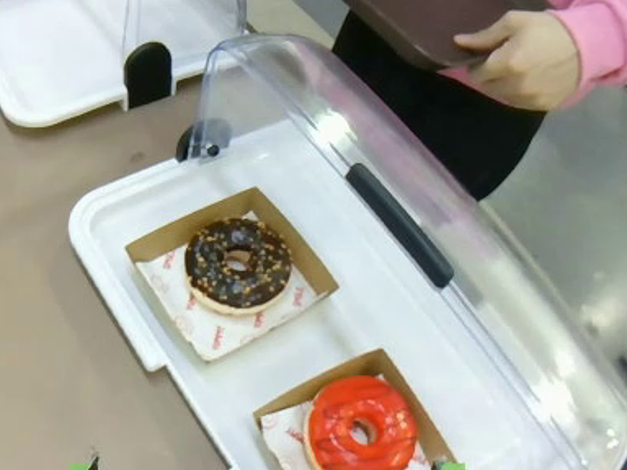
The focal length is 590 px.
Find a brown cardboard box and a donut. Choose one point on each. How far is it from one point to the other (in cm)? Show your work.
Brown cardboard box: at (374, 364), depth: about 48.7 cm
Donut: at (353, 407), depth: about 45.5 cm
Difference in the image plane: about 3.8 cm
Depth difference = 48.7 - 45.5 = 3.2 cm
Straight-line distance = sqrt(difference in the image plane^2 + depth difference^2) = sqrt(3.8^2 + 3.2^2) = 5.0 cm
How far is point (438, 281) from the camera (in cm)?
33.8
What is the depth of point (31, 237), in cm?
52.1
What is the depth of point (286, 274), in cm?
50.7
